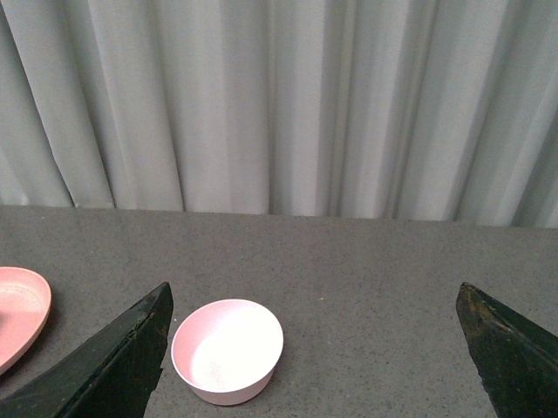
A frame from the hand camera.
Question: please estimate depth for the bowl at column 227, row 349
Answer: About 422 mm

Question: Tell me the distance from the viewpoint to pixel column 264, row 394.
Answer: About 379 mm

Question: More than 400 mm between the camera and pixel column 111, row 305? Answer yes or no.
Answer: Yes

